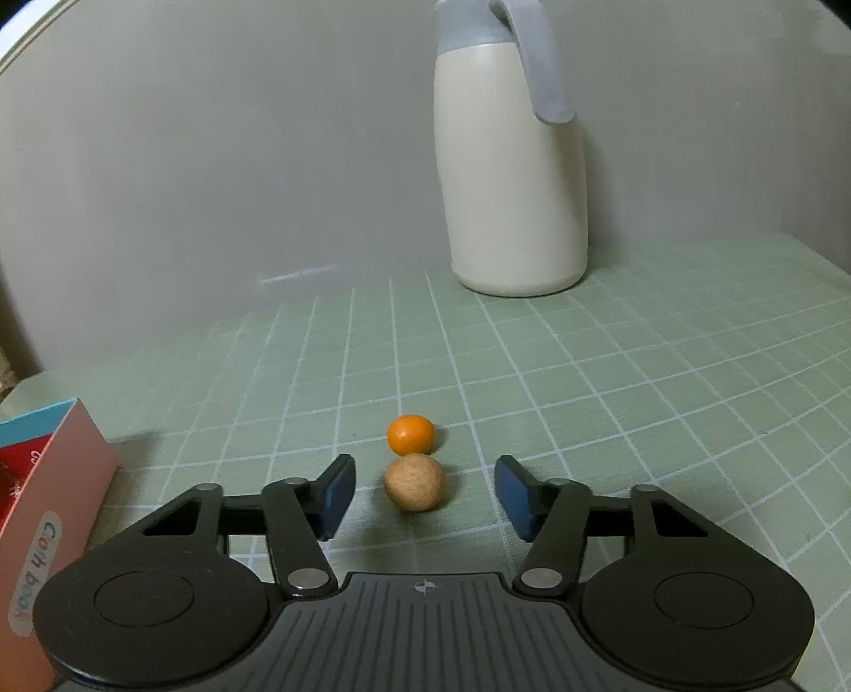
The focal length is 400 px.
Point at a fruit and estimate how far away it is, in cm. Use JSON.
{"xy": [409, 433], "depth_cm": 19.1}
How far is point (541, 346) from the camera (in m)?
0.269
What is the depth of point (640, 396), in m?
0.209
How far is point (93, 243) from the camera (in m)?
0.390
